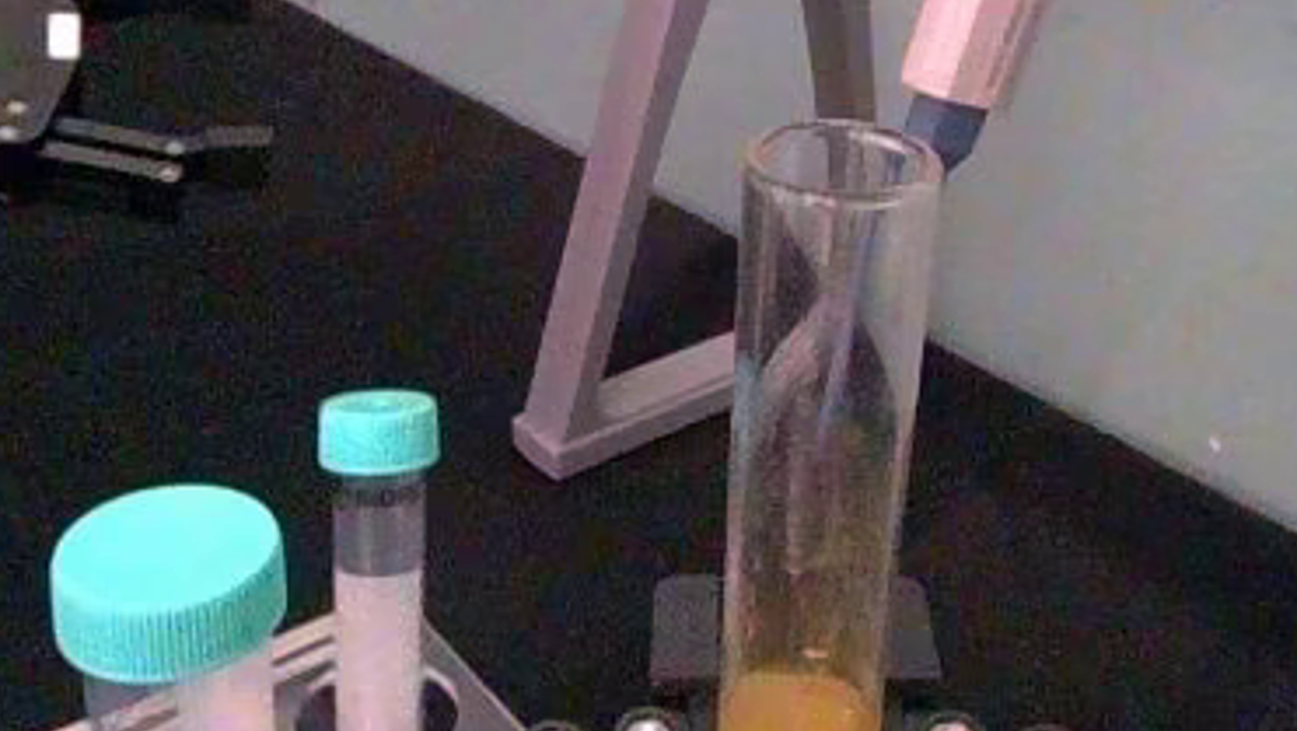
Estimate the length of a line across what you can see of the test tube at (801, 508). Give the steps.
Real size ≈ 1.5 cm
Edges: (730, 504), (901, 515)
Size in the image = √((901 − 730)² + (515 − 504)²) = 171 px
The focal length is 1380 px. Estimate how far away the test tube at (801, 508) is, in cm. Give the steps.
Depth = focal length × real size / size in the image = 1380 × 1.5 / 171 = 12.1 cm
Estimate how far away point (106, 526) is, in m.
0.215
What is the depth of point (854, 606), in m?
0.125
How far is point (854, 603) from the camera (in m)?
0.125
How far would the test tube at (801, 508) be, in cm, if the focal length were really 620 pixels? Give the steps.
Depth = focal length × real size / size in the image = 620 × 1.5 / 171 = 5.4 cm
